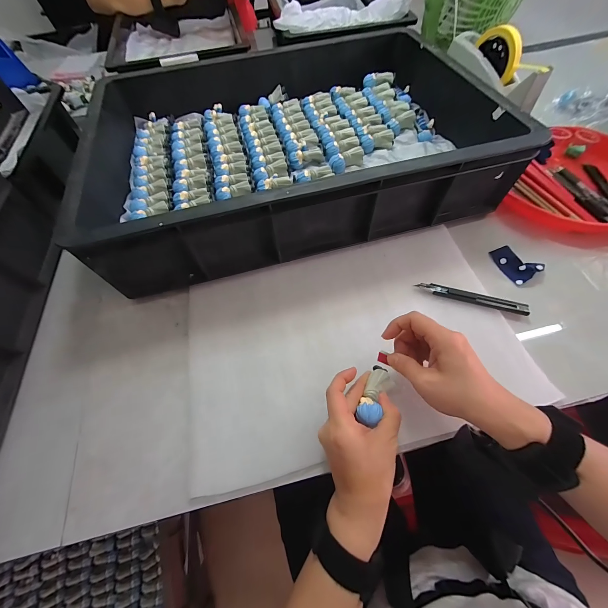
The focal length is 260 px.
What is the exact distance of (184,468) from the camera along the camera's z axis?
0.276 meters

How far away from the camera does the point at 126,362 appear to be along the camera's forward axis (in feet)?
1.102

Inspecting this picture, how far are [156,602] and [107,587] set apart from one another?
13.7cm

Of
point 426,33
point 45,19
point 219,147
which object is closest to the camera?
point 219,147

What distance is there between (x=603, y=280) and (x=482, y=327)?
199 mm

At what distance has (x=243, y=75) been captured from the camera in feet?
1.757

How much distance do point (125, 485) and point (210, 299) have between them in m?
0.224

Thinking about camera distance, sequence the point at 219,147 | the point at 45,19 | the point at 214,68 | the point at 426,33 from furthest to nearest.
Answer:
the point at 45,19 → the point at 426,33 → the point at 214,68 → the point at 219,147

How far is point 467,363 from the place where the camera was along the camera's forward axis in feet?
0.741

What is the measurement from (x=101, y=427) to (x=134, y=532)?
651 mm

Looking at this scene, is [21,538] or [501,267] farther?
[501,267]

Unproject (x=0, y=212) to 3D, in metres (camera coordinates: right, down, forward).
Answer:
(-0.389, -0.118, 0.336)

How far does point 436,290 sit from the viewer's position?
1.171ft

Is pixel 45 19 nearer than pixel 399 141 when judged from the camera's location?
No

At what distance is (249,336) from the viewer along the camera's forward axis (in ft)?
1.121

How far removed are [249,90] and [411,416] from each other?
0.677 m

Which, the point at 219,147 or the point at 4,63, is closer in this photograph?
the point at 219,147

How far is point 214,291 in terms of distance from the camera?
1.240ft

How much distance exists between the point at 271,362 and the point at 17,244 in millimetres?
379

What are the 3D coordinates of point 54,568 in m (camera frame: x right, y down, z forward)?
(-0.646, 0.684, 0.677)

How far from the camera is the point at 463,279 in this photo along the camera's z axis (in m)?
0.367

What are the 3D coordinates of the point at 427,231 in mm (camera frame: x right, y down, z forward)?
(193, -113, 409)

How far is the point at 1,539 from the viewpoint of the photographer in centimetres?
26.0
